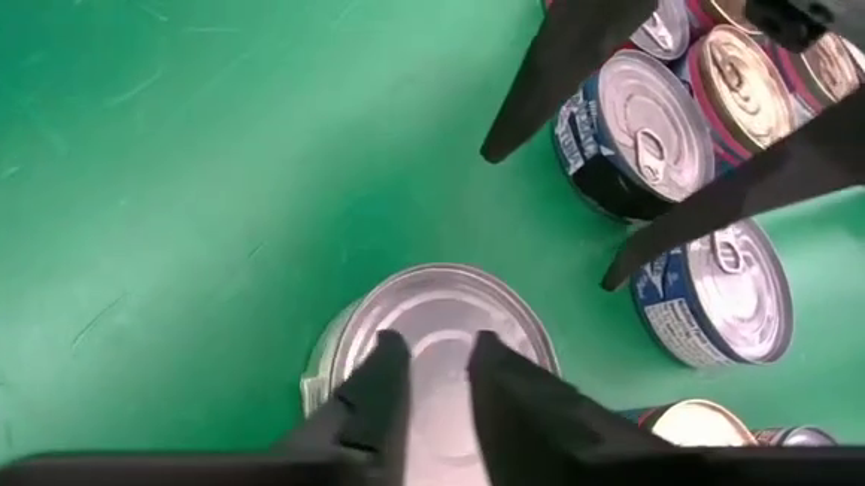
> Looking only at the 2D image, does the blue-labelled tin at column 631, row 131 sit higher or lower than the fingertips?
In the 2D image, the blue-labelled tin at column 631, row 131 appears higher than the fingertips.
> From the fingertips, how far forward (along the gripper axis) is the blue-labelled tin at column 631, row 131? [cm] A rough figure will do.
About 15 centimeters, forward only.
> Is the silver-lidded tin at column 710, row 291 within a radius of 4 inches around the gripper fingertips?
no
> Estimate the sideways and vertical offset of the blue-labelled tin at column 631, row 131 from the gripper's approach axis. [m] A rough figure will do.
You'd move 0.11 meters to the right and 0.04 meters up.
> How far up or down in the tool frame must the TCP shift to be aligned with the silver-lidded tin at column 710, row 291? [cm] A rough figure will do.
The gripper should go 3 centimeters down.
